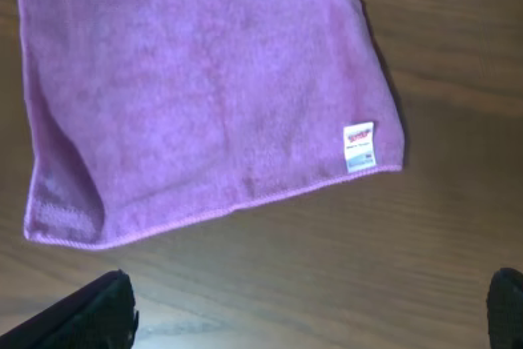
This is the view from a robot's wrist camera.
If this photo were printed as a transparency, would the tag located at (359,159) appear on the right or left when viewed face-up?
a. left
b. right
b.
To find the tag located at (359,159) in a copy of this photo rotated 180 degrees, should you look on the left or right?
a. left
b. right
a.
